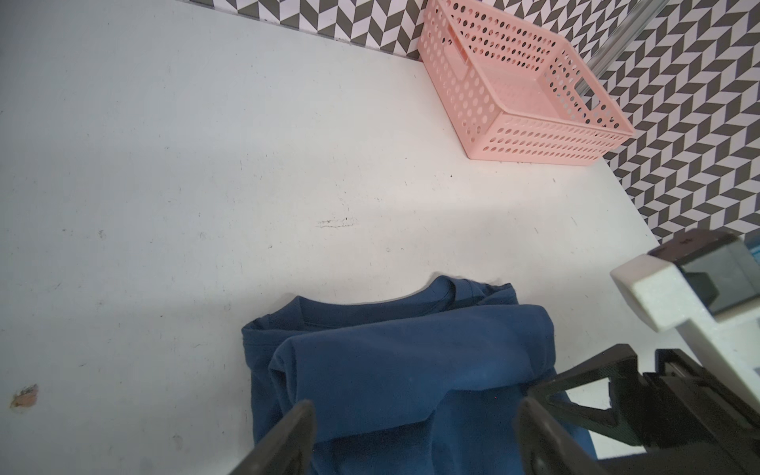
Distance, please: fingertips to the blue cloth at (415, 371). roughly 8.5 cm
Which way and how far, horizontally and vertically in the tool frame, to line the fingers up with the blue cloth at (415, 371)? right 1.2 cm, down 5.8 cm
